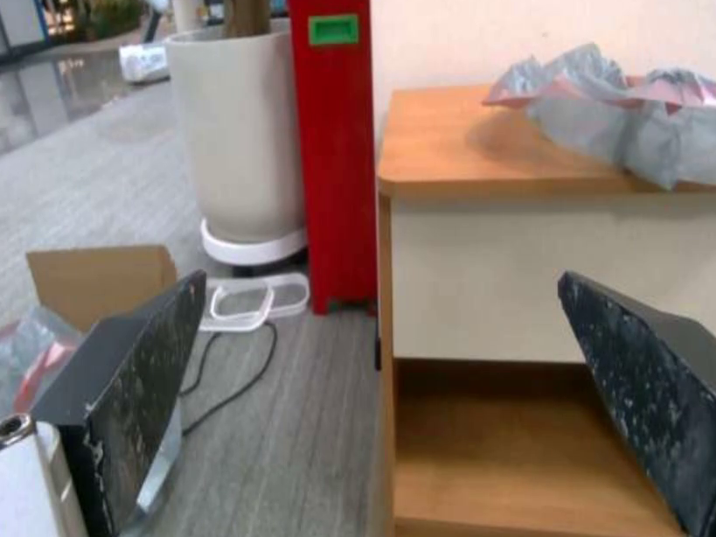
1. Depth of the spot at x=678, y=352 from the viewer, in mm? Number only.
83
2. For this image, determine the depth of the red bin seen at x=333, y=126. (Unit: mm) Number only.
899
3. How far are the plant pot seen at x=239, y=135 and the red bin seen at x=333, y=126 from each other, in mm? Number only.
253
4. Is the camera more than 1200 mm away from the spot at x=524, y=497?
Nope.
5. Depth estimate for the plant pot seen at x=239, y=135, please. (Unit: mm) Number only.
1002
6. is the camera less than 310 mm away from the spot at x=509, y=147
Nope.
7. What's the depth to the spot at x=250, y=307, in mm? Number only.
1079
